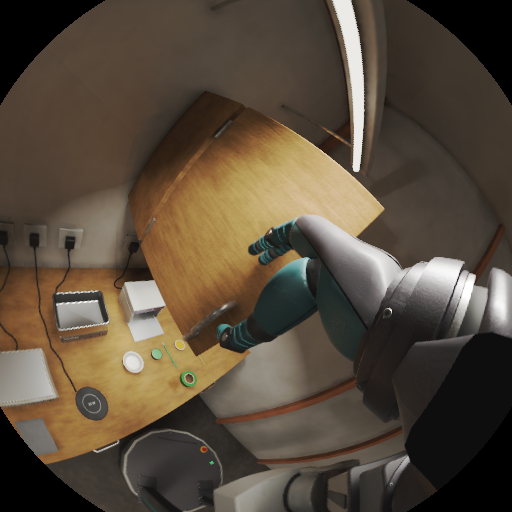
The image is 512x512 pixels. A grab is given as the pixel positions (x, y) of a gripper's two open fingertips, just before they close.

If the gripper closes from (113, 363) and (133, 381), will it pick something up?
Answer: No

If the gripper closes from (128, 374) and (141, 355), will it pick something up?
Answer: Yes

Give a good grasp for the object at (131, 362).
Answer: [[122, 353], [142, 372]]

